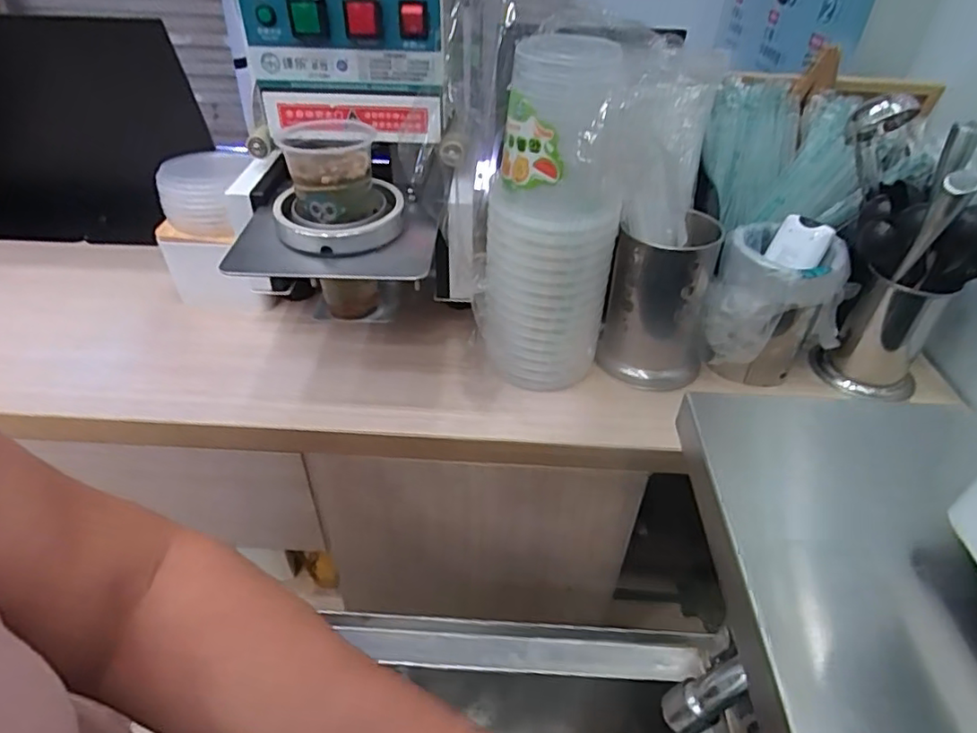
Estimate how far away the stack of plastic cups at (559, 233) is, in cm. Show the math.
Edge pixels: (572, 35), (534, 391)
Real size: about 34.5 cm
Apparent size = sqrt((572 - 534)^2 + (391 - 35)^2) = 358 px
Focal length: about 590 px
Depth = focal length * real size / apparent size = 590 * 34.5 / 358 = 56.9 cm
